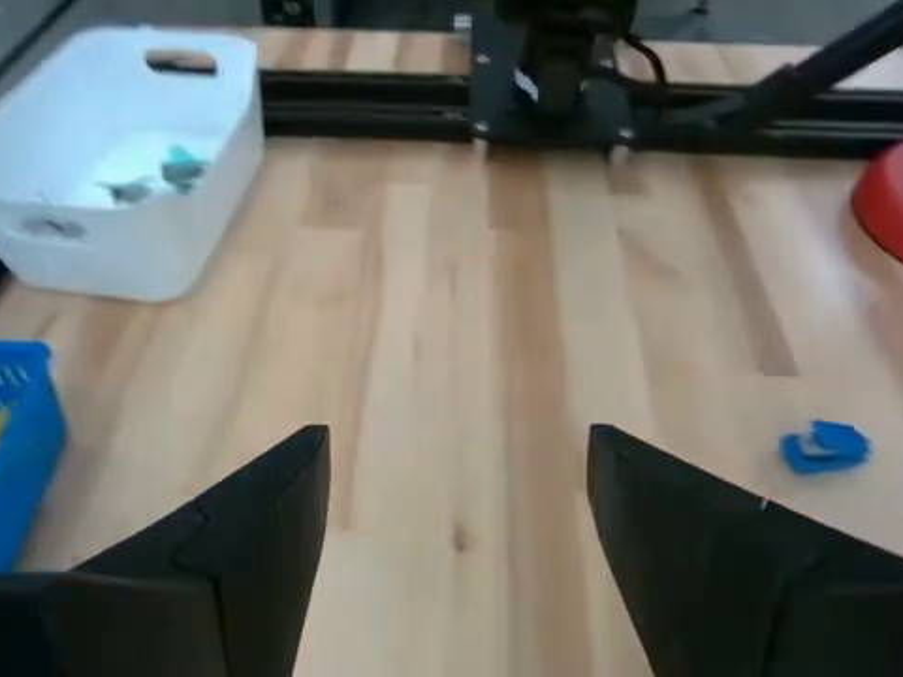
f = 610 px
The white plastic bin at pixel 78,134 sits 0.45 m from the gripper's fingertips.
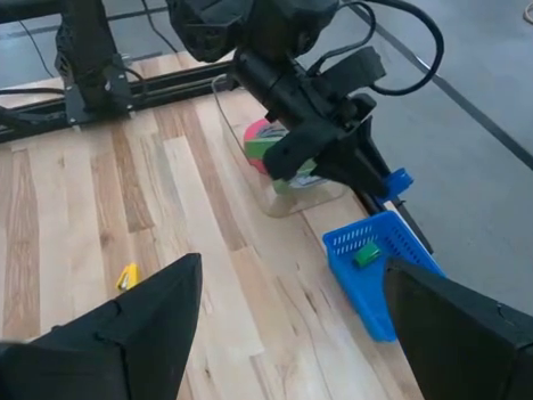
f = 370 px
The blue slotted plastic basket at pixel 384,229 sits 0.44 m from the gripper's fingertips.
